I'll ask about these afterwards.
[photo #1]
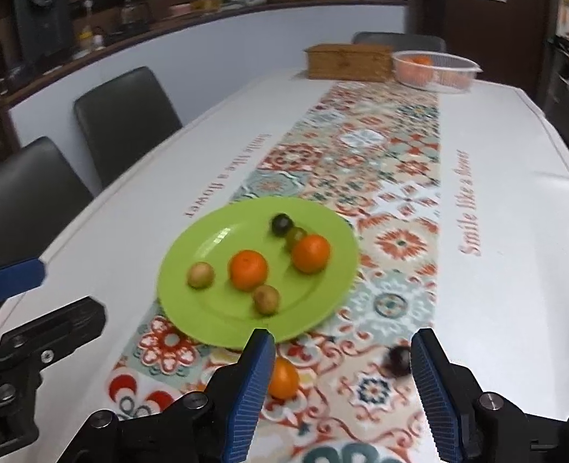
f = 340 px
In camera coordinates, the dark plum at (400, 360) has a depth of 0.242 m.
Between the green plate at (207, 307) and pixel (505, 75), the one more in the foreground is the green plate at (207, 307).
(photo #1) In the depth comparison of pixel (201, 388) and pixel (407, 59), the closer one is pixel (201, 388).
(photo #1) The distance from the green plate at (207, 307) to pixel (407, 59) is 0.950 m.
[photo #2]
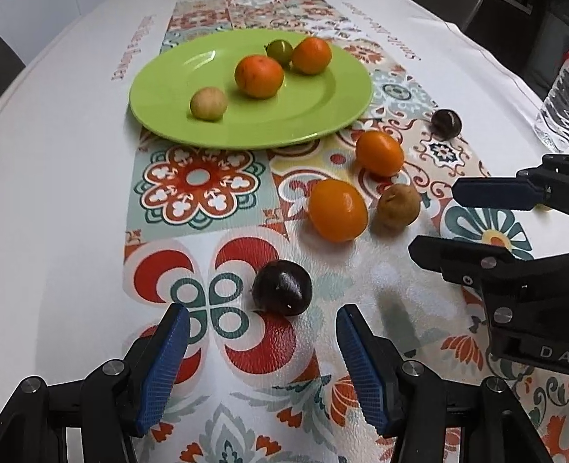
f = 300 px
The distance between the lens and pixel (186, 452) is 0.111 m.
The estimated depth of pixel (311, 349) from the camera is 0.143 m.
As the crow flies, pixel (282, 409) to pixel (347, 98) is 0.226 m.
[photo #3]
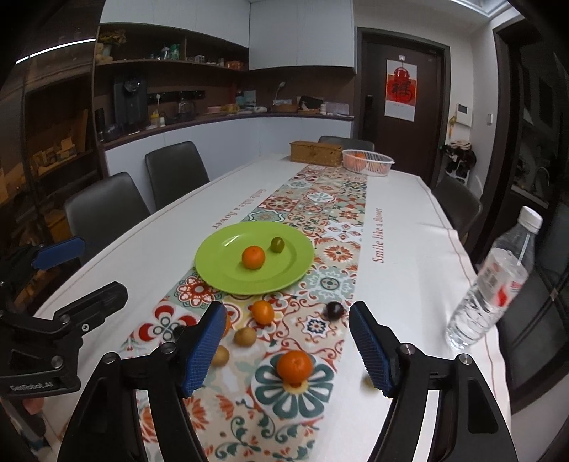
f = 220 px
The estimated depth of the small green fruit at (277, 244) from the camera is 0.413 m.
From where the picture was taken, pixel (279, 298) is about 0.334 m away.
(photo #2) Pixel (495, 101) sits 0.304 m from the camera.
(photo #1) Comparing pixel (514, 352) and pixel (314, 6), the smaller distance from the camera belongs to pixel (514, 352).
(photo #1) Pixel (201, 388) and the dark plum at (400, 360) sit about 0.173 m from each other.
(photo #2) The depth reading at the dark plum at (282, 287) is 0.138 m.
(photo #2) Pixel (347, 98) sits 0.231 m from the camera.
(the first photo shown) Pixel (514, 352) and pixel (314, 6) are 1.988 m apart.
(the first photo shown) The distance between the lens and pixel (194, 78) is 1.445 m.
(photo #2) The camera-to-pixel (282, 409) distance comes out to 0.126 m.
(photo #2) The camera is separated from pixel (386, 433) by 0.064 m.
